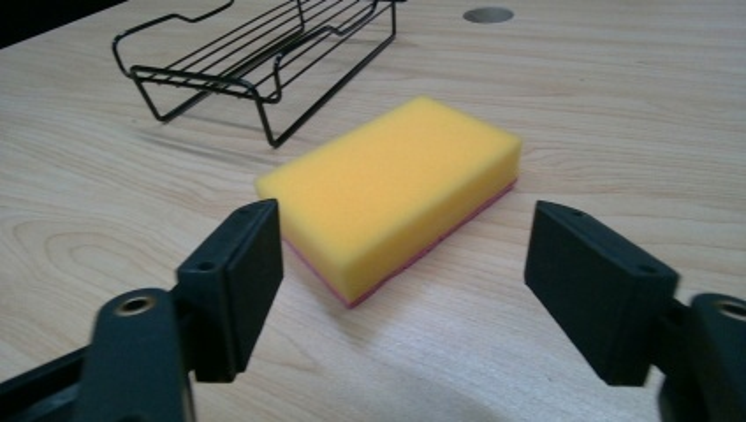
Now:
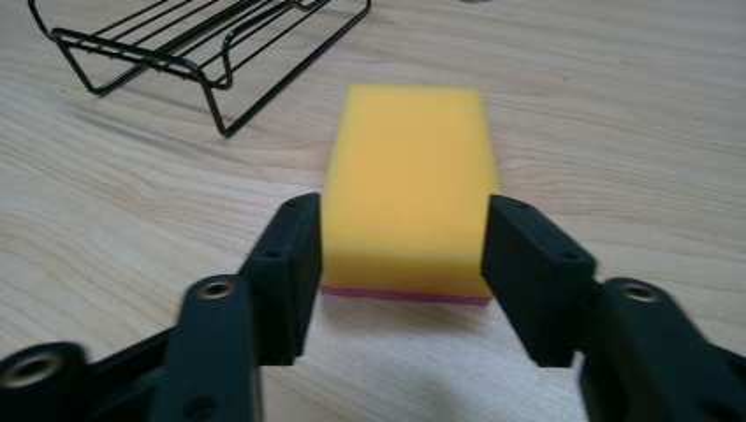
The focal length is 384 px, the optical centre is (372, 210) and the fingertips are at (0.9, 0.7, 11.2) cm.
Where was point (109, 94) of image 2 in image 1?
[173, 120]
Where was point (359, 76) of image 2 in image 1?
[390, 91]
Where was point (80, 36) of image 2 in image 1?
[153, 70]
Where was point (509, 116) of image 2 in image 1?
[532, 115]
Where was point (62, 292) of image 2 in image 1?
[144, 276]
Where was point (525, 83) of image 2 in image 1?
[545, 86]
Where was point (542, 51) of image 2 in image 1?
[559, 59]
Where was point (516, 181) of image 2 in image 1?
[542, 169]
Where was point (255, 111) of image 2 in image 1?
[298, 126]
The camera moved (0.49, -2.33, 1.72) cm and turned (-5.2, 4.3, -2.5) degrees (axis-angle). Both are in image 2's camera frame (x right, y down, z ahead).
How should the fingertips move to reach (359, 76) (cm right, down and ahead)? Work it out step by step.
Match in image 1: (390, 91)
Lens distortion: small
Corrected for the turn = (390, 91) rotated by (5.2, -4.3, 2.5) degrees = (367, 52)
Parallax in y = 52 - 76 = -24 px
Pixels from centre = 52 - 210 = -158 px
Depth = (focal length × move down - pixels from centre × move ahead) / parallax = (384 × (-2.33) - (-158) × 1.72) / (-24) = (-894.72 - (-271.76)) / (-24) = -622.96 / (-24) = 26.0 cm
Right of the camera = (x - centre x) × depth / focal length = (359 - 372) × 26.0 / 384 = -0.9 cm
Down from the camera = (y - centre y) × depth / focal length = (76 - 210) × 26.0 / 384 = -9.1 cm
From the fingertips = (right, down, depth) - fingertips = (-0.9, -9.1, 26.0) - (0.9, 0.7, 11.2) = (-1.8, -9.8, 14.8) cm
Between the fingers? no
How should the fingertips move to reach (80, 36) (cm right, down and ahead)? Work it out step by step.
Match in image 1: (153, 70)
Lens distortion: small
Corrected for the turn = (153, 70) rotated by (5.2, -4.3, 2.5) degrees = (111, 10)
Parallax in x = 111 - 80 = 31 px
Pixels from centre = 111 - 372 = -261 px
Depth = (focal length × move right - pixels from centre × move ahead) / parallax = (384 × 0.49 - (-261) × 1.72) / 31 = (188.16 - (-448.92)) / 31 = 637.08 / 31 = 20.6 cm
Right of the camera ≈ -15.9 cm
Down from the camera ≈ -9.4 cm
From the fingertips = (right, down, depth) - fingertips = (-15.9, -9.4, 20.6) - (0.9, 0.7, 11.2) = (-16.8, -10.1, 9.4) cm
Between the fingers? no
